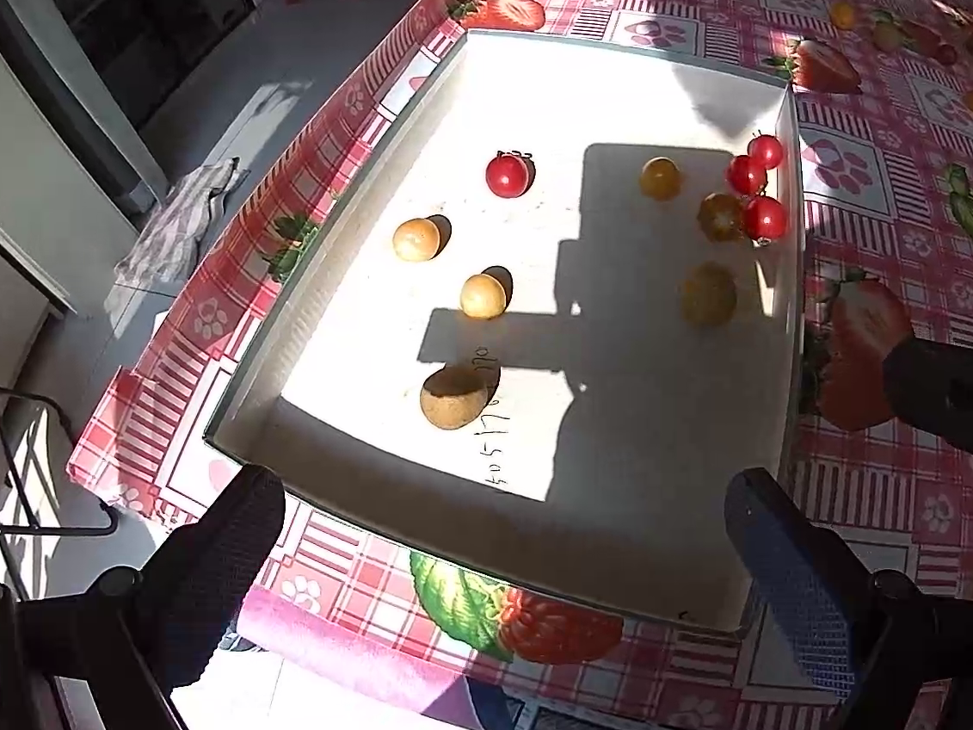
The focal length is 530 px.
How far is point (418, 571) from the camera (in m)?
0.182
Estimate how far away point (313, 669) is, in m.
0.167
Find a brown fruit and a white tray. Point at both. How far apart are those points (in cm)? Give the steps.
Brown fruit: at (452, 397), depth: about 19.0 cm
White tray: at (790, 383), depth: about 17.0 cm
Difference in the image plane: about 12.2 cm
Depth difference = 19.0 - 17.0 = 2.0 cm
Distance = sqrt(difference in the image plane^2 + depth difference^2) = sqrt(12.2^2 + 2.0^2) = 12.4 cm
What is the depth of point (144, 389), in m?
0.183
